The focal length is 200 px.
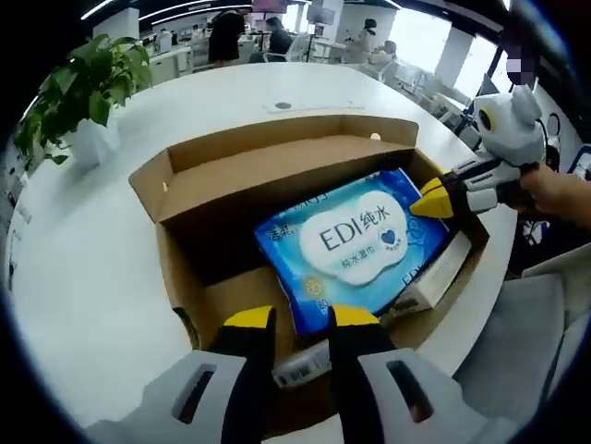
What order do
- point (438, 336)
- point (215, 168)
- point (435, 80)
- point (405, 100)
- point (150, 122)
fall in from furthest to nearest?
1. point (435, 80)
2. point (405, 100)
3. point (150, 122)
4. point (215, 168)
5. point (438, 336)

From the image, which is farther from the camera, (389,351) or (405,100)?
(405,100)

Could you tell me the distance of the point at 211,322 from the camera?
122mm

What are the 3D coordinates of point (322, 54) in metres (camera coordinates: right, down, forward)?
(0.440, -3.630, 3.100)

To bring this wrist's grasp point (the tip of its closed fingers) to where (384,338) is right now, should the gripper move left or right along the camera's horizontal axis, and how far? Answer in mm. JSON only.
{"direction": "right", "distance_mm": 40}

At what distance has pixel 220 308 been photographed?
0.16 m

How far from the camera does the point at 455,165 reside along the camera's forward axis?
407 mm

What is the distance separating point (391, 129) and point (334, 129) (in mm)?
108

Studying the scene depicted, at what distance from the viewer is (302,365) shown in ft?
0.40

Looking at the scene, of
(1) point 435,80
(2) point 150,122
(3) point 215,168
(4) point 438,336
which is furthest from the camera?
(1) point 435,80

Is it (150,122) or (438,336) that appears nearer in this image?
(438,336)

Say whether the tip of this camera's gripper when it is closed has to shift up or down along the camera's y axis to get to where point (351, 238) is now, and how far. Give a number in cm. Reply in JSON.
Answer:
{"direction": "up", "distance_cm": 3.5}

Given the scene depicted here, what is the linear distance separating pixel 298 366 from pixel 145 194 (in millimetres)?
172

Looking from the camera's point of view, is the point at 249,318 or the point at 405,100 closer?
the point at 249,318

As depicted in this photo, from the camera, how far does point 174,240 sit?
0.12 metres

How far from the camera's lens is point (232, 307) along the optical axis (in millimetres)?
163

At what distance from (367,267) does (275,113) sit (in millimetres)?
372

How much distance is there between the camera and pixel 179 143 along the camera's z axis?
20.9 cm

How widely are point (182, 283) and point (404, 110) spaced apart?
78.6 cm

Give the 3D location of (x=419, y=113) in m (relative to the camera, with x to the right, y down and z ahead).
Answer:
(0.477, -0.435, 0.601)

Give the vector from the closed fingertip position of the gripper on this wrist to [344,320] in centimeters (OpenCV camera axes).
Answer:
(2.5, 0.2, -3.3)

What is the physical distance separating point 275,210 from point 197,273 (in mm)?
93

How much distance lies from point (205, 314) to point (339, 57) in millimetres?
4129

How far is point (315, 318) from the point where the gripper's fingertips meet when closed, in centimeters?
2.5

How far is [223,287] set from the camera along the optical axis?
6.80 inches

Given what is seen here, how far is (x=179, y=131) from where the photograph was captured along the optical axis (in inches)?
12.34

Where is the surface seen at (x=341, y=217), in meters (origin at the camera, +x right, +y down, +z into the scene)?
(0.034, -0.002, 0.172)
